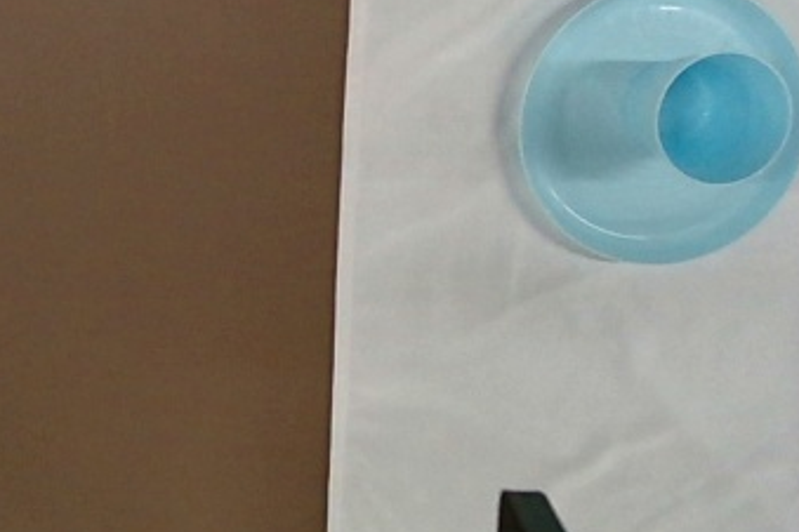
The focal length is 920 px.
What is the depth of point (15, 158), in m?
0.614
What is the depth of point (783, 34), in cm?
58.1
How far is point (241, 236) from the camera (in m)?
0.620
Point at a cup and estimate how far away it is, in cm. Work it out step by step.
Pixel: (710, 116)
Edges: (559, 118), (790, 118)
Size in the image = 790 - 559 = 231 px
Real size ≈ 13.3 cm
Distance = focal length * real size / size in the image = 920 * 13.3 / 231 = 53.0 cm
